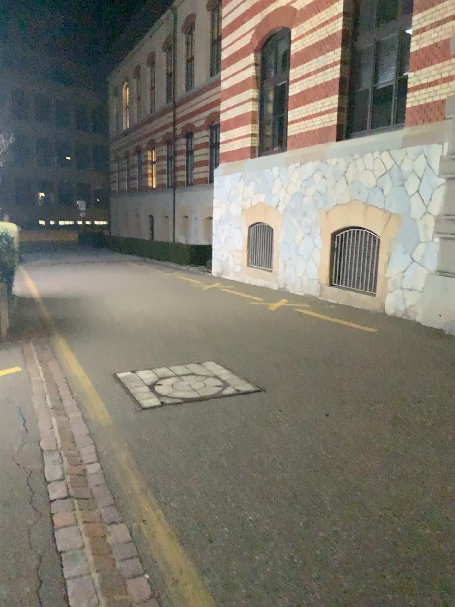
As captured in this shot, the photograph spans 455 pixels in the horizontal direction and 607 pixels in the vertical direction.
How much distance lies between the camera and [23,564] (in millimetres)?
2145

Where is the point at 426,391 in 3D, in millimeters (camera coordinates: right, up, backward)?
(1714, -809, -4328)

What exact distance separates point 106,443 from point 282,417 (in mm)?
1310

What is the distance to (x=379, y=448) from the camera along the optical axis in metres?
3.30

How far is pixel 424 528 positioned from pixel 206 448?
4.64ft

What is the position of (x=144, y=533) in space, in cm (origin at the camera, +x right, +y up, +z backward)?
(-39, -113, -242)

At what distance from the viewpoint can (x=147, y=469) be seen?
304cm

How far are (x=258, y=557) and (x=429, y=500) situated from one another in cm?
104

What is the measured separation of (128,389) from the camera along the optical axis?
447 centimetres

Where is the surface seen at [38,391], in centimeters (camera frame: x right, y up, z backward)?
(-162, -81, -434)

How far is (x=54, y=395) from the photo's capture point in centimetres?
424

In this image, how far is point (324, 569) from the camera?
2162mm

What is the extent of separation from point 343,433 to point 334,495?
830 mm

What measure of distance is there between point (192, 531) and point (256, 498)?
44 cm

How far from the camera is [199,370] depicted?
4.99m

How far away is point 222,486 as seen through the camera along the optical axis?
9.36 feet

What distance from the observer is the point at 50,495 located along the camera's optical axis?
8.82 feet
